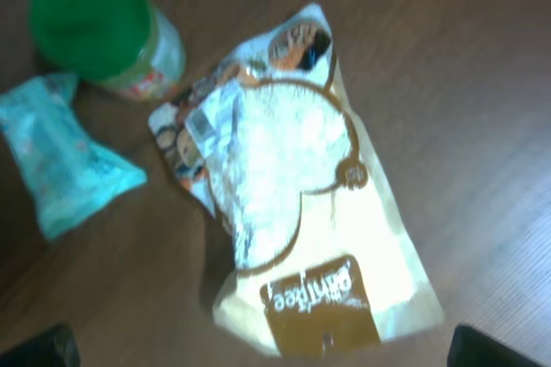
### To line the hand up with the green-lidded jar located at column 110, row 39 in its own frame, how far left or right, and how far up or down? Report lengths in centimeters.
Move 9.0 cm left and 7.0 cm up.

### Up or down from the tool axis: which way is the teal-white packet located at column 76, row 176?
You'd move down.

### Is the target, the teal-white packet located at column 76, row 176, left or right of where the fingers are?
Left.

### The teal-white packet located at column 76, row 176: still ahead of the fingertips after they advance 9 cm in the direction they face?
yes

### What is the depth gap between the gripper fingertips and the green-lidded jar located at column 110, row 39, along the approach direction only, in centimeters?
The green-lidded jar located at column 110, row 39: 16.4 cm.

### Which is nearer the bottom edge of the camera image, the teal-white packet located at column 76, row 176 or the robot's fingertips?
The robot's fingertips are nearer the bottom of the camera image than the teal-white packet located at column 76, row 176.

